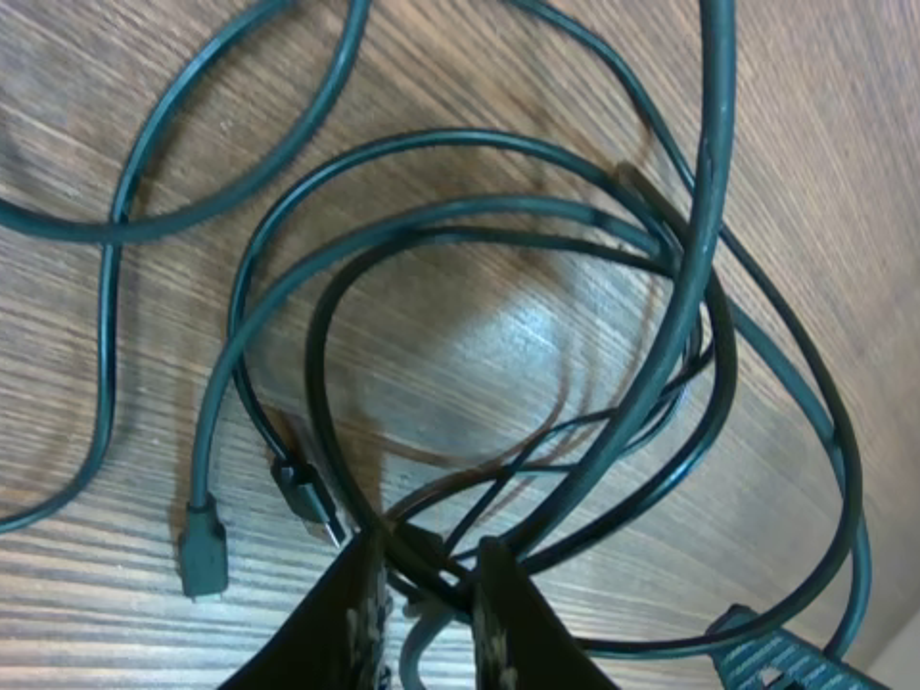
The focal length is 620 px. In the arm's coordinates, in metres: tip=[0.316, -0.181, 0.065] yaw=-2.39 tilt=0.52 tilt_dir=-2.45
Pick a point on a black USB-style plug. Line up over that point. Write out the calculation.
Black USB-style plug: at (202, 537)
Where the gripper would land: (278, 352)
Gap right in the image ≈ -0.027 m
Gap up in the image ≈ -0.048 m
Image right, in the arm's axes = (cos(yaw), sin(yaw)) = (cos(-2.39), sin(-2.39)) = (-0.731, -0.683)
Image up, in the arm's axes = (-sin(yaw), cos(yaw)) = (0.683, -0.731)
Move = gap right × image right + gap up × image up = -0.027 × (-0.731, -0.683) + (-0.048) × (0.683, -0.731) = (-0.013, 0.054) m
Goal = tip + move = (0.316, -0.181) + (-0.013, 0.054) = (0.303, -0.127) m
Length of the move = √((-0.013)² + 0.054²) = 0.056 m
Lined up before the move (within 0.02 m)? 0.056 ≥ 0.02, so no
